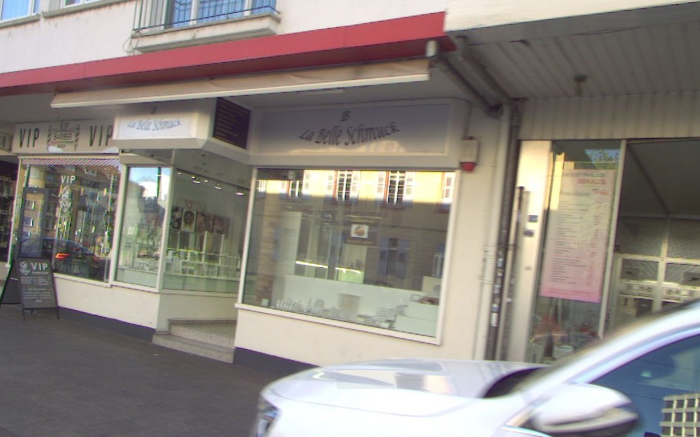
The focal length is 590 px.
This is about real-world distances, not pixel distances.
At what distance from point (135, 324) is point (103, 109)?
10.4ft

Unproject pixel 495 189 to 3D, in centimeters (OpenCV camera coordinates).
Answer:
(155, -29, 630)

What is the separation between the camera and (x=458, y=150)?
6.47 meters

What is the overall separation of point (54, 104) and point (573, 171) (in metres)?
6.97

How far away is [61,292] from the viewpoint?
34.0ft

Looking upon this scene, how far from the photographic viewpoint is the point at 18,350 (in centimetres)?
745

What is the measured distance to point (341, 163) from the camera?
7.27 m

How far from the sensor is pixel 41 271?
1033 centimetres

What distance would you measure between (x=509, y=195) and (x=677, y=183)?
253 centimetres

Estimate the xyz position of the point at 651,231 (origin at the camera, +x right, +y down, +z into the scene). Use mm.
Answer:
(4855, 201, 9424)

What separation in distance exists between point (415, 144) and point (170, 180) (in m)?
5.22

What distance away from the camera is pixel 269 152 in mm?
7864

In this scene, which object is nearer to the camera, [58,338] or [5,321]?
[58,338]

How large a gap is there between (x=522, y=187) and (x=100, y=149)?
23.2 ft

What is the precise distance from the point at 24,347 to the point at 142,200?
270 centimetres

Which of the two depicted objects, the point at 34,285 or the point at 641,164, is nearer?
the point at 641,164

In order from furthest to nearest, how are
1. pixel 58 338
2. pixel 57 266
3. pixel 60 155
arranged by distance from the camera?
pixel 57 266
pixel 60 155
pixel 58 338

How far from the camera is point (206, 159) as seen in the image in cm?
801

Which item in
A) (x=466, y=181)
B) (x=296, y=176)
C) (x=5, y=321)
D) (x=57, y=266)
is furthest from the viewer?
(x=57, y=266)

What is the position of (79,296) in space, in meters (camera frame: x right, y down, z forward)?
(-4.59, 1.28, 10.11)

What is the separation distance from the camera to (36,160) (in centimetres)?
1129

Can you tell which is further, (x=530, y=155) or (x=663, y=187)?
(x=663, y=187)

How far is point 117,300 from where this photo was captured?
31.3 ft
